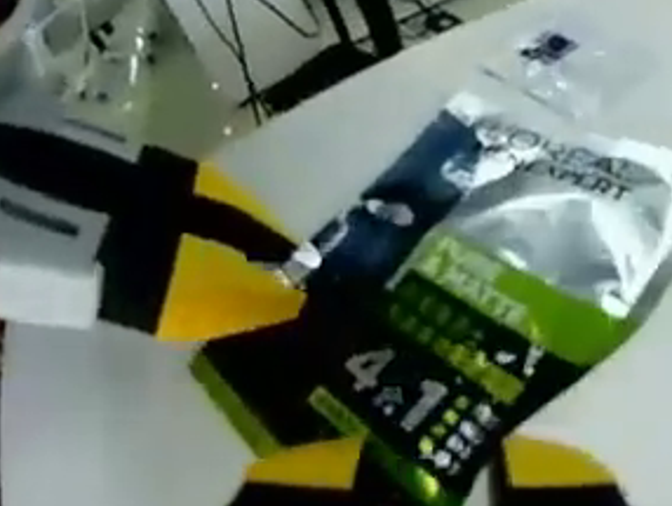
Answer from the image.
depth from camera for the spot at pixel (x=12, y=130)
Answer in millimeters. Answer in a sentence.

From the lens, the spot at pixel (x=12, y=130) is about 137 millimeters away.

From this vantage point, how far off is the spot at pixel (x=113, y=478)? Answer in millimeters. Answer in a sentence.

Seen from the camera, the spot at pixel (x=113, y=478) lies at a depth of 164 millimeters.

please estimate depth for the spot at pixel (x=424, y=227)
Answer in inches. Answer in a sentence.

The spot at pixel (x=424, y=227) is at a depth of 6.8 inches.

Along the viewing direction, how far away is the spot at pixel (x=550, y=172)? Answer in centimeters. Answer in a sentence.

Along the camera's viewing axis, the spot at pixel (x=550, y=172) is 16.5 centimeters out.

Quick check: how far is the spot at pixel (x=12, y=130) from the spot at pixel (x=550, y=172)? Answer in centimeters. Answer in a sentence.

In the real scene, the spot at pixel (x=12, y=130) and the spot at pixel (x=550, y=172) are separated by 19.1 centimeters, point to point.

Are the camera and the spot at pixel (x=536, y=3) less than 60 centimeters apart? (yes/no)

Yes.

